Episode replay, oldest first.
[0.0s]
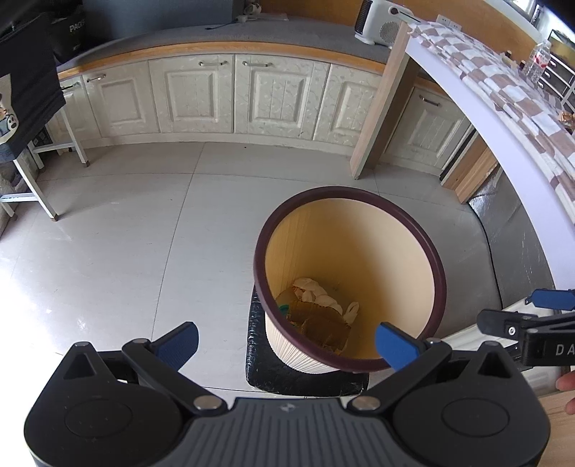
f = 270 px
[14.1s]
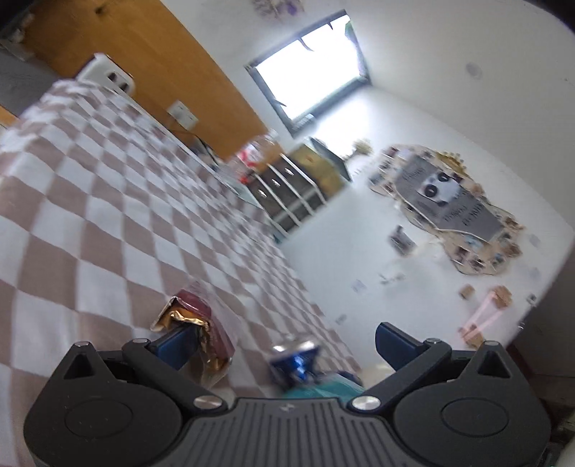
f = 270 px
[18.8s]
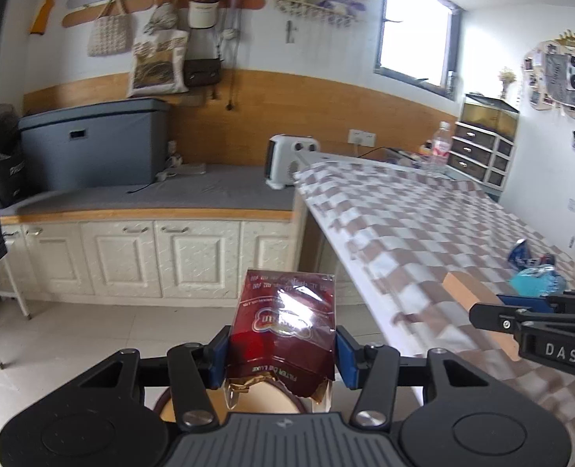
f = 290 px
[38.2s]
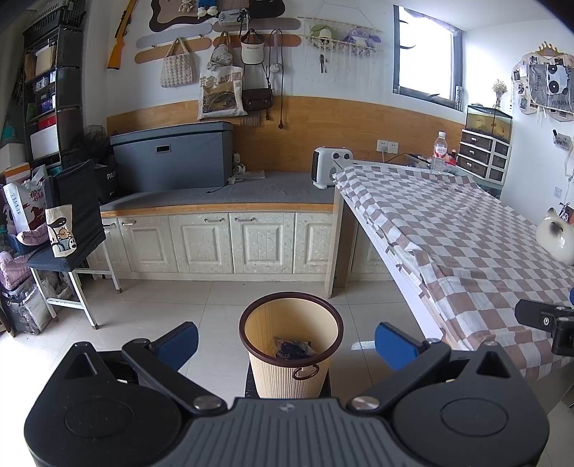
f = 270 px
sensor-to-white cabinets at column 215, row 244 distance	146.7 centimetres.
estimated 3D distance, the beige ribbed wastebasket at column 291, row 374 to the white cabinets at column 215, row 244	106.4 centimetres.
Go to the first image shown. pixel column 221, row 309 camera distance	77.3 centimetres.
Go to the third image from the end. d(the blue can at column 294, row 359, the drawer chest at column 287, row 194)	116.4 centimetres.
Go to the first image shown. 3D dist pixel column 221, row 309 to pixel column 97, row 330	42.4 centimetres.
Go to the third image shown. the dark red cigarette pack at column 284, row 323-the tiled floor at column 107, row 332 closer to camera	The dark red cigarette pack.
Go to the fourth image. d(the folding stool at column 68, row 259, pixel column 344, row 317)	141.5 centimetres.
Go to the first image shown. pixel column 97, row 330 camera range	67.6 centimetres.
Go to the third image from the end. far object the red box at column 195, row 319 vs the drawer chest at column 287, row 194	The drawer chest.
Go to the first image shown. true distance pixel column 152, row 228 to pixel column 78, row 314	41.0 centimetres.
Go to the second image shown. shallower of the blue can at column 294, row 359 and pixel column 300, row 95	The blue can at column 294, row 359.
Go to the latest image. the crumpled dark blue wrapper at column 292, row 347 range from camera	75.3 centimetres.
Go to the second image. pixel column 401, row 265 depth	117.4 centimetres.
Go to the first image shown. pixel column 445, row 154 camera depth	108.5 centimetres.
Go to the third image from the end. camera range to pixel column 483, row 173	110.0 centimetres.
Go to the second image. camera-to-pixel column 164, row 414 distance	5.1 centimetres.
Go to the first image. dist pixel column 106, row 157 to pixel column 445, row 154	166.9 centimetres.
